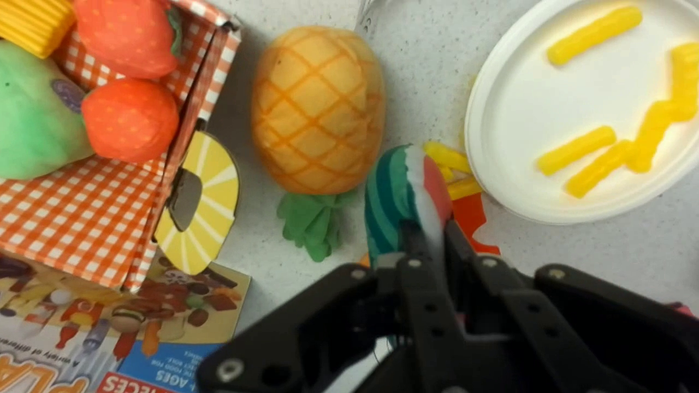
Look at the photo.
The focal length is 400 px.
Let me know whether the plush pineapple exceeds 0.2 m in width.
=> No.
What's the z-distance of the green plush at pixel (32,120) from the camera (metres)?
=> 0.225 m.
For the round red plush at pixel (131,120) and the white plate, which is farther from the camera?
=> The white plate.
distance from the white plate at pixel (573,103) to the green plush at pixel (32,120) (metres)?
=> 0.336 m.
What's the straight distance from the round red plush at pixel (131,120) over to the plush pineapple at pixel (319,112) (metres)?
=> 0.112 m.
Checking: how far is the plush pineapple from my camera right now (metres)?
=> 0.209 m.
